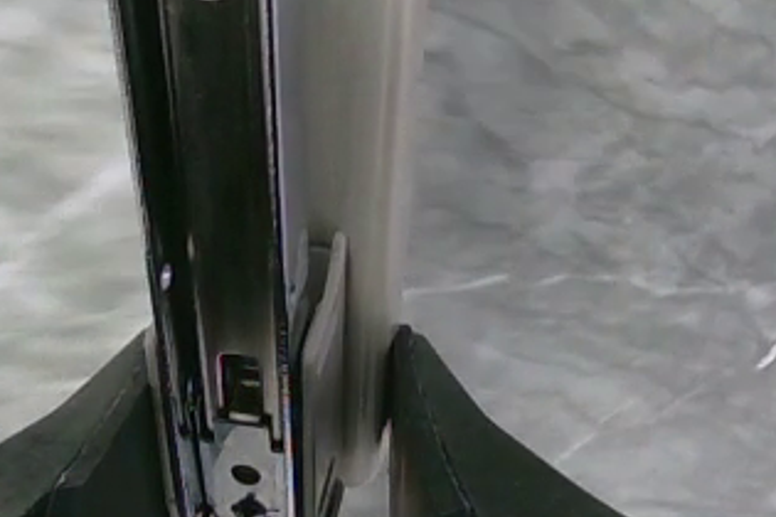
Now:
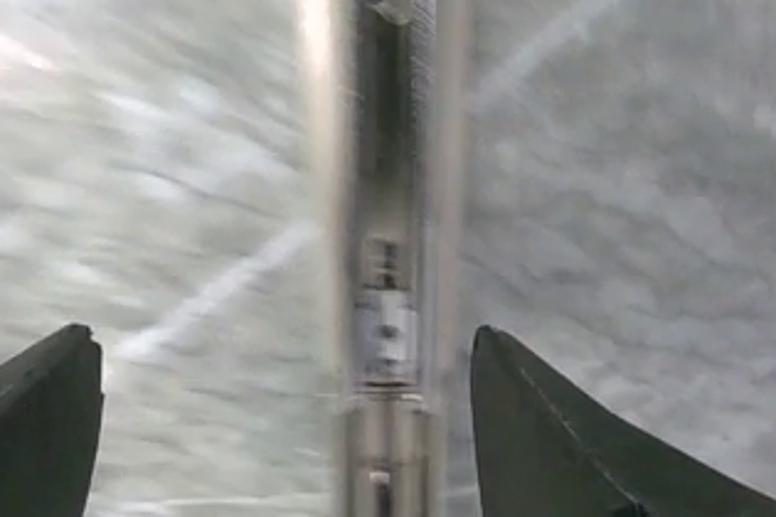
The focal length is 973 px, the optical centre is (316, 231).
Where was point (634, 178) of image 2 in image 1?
out of view
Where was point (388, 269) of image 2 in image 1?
moved
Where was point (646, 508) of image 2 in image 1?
on the gripper
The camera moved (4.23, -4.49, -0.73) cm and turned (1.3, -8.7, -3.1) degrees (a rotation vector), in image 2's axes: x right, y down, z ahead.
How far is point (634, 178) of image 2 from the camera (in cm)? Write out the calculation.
Same point in image 1: out of view, so can't triangulate
Estimated depth ~ 21.6 cm
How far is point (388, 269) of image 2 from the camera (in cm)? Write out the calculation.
Same point in image 1: it moved, so can't triangulate
Estimated depth ~ 22.1 cm
